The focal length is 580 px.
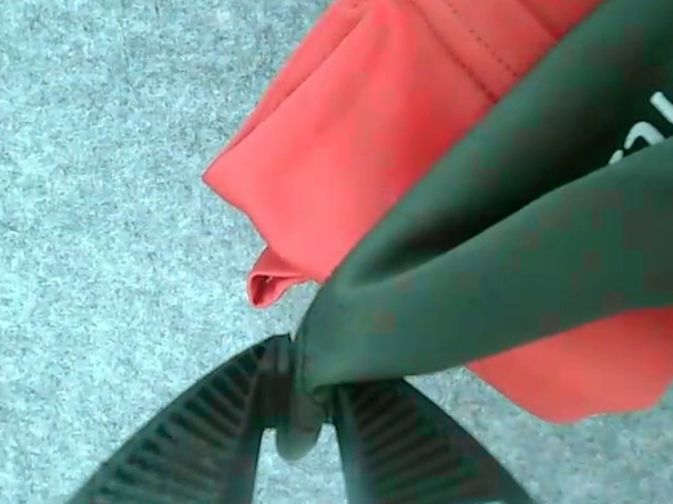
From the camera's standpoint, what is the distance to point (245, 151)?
0.16m

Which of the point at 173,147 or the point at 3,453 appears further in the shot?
the point at 3,453

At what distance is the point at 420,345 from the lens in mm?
120

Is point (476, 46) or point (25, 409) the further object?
point (25, 409)

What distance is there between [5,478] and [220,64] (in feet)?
0.66

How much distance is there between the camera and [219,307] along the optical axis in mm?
222

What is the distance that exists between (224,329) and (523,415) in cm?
11.8

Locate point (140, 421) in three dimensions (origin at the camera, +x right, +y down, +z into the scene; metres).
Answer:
(-0.081, 0.070, 0.239)

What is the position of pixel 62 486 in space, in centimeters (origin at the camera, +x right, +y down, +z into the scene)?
(-11.9, 10.2, 25.2)

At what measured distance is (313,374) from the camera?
0.395ft

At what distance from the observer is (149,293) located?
224mm

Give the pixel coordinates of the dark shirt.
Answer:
(542,239)

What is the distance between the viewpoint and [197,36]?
0.20 metres

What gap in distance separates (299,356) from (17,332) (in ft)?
0.54

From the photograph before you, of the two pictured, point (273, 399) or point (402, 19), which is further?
point (402, 19)

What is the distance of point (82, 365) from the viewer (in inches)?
9.27

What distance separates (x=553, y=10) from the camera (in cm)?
16.7

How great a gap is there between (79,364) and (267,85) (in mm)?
136
